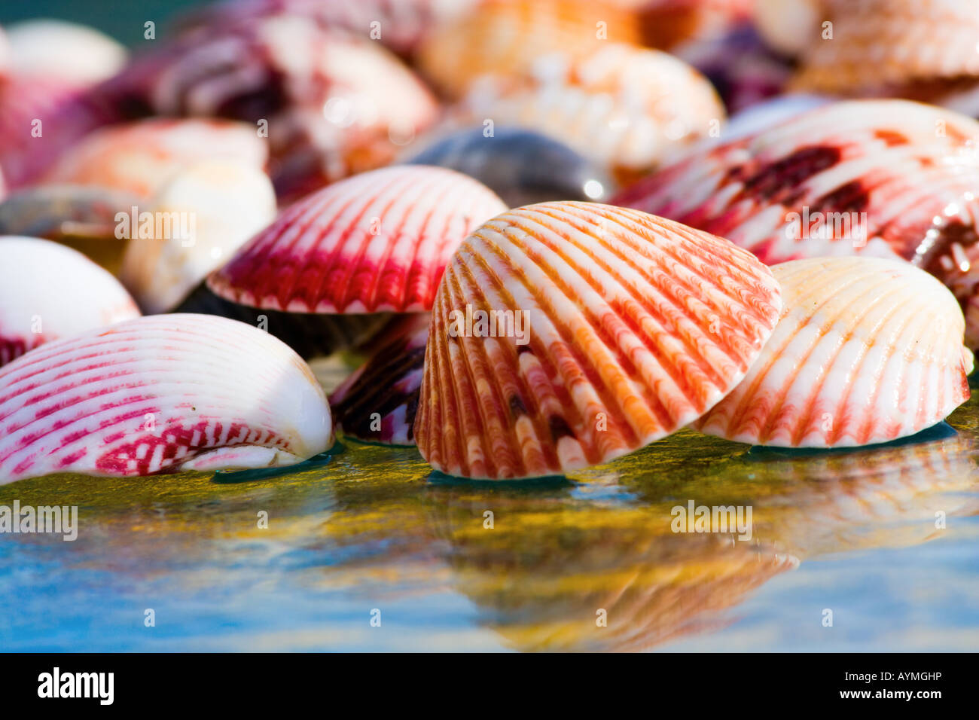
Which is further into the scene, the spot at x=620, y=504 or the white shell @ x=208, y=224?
the white shell @ x=208, y=224
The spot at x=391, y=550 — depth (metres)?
around 0.12 m
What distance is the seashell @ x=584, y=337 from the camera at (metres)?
around 0.13 m
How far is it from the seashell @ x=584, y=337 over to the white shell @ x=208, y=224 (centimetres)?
around 7 cm
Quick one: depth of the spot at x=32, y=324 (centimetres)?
around 16 cm
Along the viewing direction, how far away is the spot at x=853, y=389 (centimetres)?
around 14 cm
